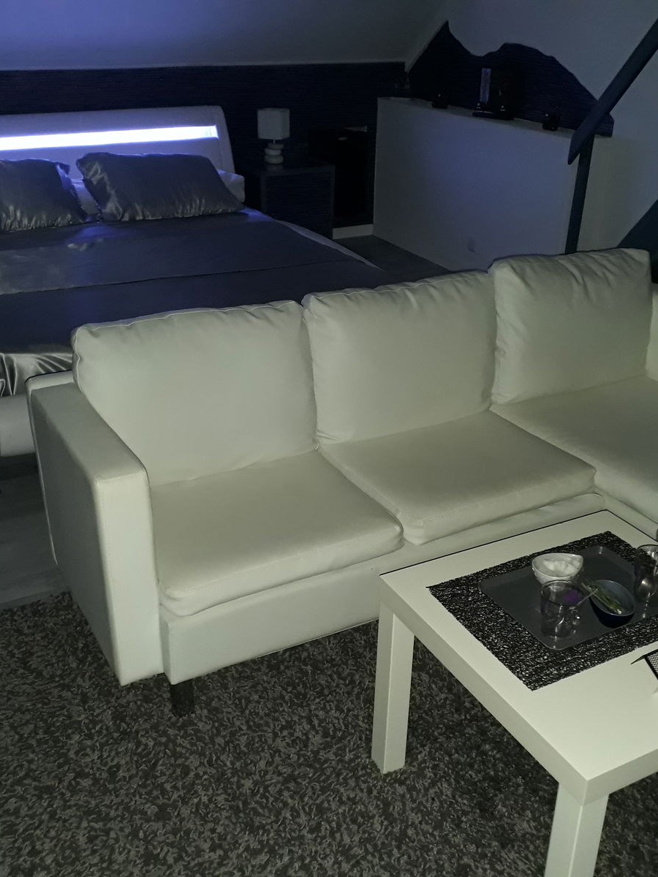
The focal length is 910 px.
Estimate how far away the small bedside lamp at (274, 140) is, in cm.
534.9
